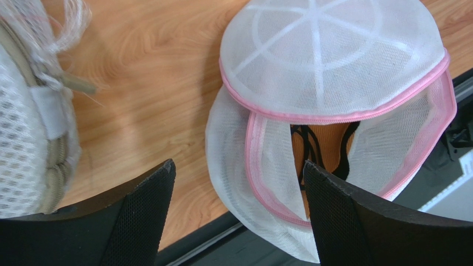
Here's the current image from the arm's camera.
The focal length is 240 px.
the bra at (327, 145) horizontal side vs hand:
right
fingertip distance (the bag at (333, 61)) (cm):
9
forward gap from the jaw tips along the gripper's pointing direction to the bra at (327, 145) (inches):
3
